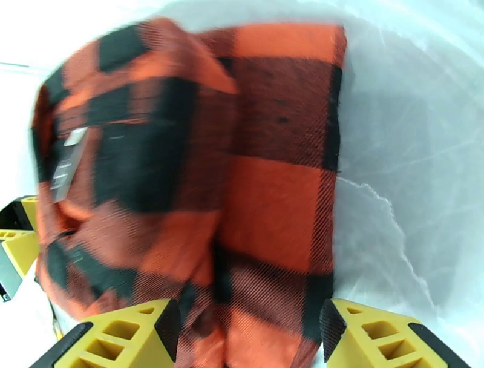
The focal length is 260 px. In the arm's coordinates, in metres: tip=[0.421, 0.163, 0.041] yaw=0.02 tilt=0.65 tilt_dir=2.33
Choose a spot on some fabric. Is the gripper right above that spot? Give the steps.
Fabric: pixel (199, 201)
Where the gripper would land: (273, 294)
Error right in the picture ≈ -0.026 m
Error up in the picture ≈ 0.043 m
Picture right, in the arm's axes = (cos(yaw), sin(yaw)) = (cos(0.02), sin(0.02)) = (1.000, 0.020)
Picture up, in the arm's axes = (-sin(yaw), cos(yaw)) = (-0.020, 1.000)
Move = error right × picture right + error up × picture up = -0.026 × (1.000, 0.020) + 0.043 × (-0.020, 1.000) = (-0.027, 0.042) m
Goal = tip + move = (0.421, 0.163) + (-0.027, 0.042) = (0.394, 0.205) m
Length of the move = √((-0.027)² + 0.042²) = 0.050 m
Lined up (within 0.02 m)? 0.050 ≥ 0.02, so no
